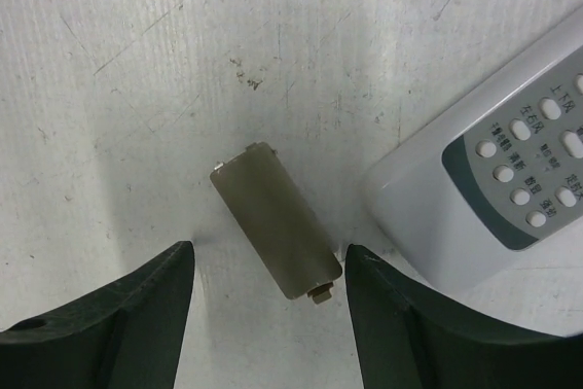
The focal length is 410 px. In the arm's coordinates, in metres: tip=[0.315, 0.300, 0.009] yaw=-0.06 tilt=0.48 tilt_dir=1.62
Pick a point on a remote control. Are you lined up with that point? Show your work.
Remote control: at (507, 168)
Where the gripper would land: (267, 254)
Offset right in the image ≈ 0.072 m
Offset up in the image ≈ 0.040 m
Image right, in the arm's axes = (cos(yaw), sin(yaw)) = (cos(-0.06), sin(-0.06)) = (0.998, -0.060)
Image up, in the arm's axes = (-sin(yaw), cos(yaw)) = (0.060, 0.998)
Move = offset right × image right + offset up × image up = 0.072 × (0.998, -0.060) + 0.040 × (0.060, 0.998) = (0.074, 0.036) m
Goal = tip + move = (0.315, 0.300) + (0.074, 0.036) = (0.389, 0.336) m
Distance to move = √(0.074² + 0.036²) = 0.082 m
Lined up (within 0.02 m)? 0.082 ≥ 0.02, so no
